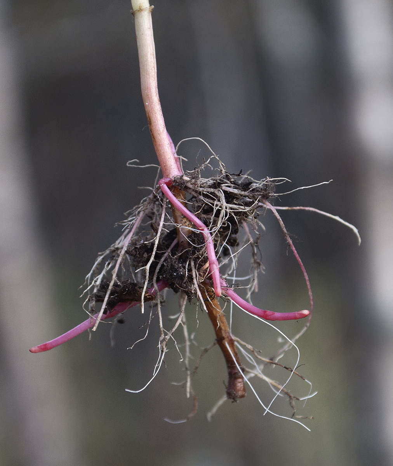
From this vantage point, how far off is the pink root near (92, 322)?
Answer:
~0.079 m.
Range to the plant stem near (222, 342)?
Answer:
~0.088 m.
Does the pink stem near (152, 88) sit beyond the 0.04 m mark from the camera? Write 1 for yes and 0 for no.
Answer:
1
